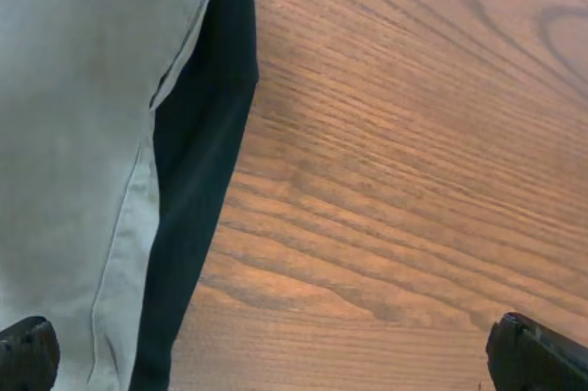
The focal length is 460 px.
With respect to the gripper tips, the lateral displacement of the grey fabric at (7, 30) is 0.109 m left.
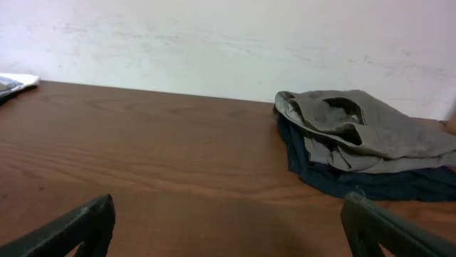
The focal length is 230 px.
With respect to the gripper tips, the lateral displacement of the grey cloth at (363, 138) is 0.184 m right.
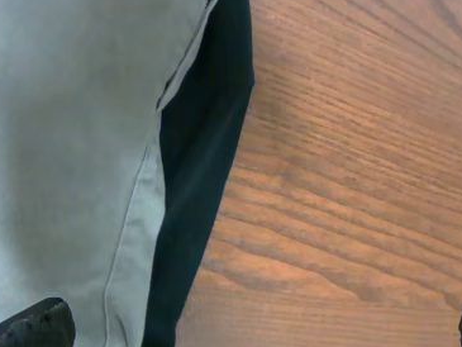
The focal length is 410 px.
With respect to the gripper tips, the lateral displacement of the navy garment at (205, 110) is 0.035 m left.
